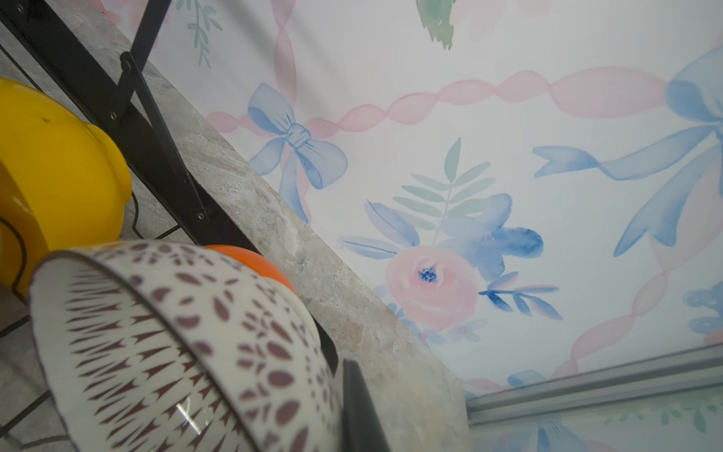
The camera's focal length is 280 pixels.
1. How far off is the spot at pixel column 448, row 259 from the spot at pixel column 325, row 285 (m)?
approx. 0.169 meters
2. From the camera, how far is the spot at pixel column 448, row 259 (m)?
approx. 0.398 meters
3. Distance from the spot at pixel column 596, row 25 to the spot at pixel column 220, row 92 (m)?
approx. 0.380 meters
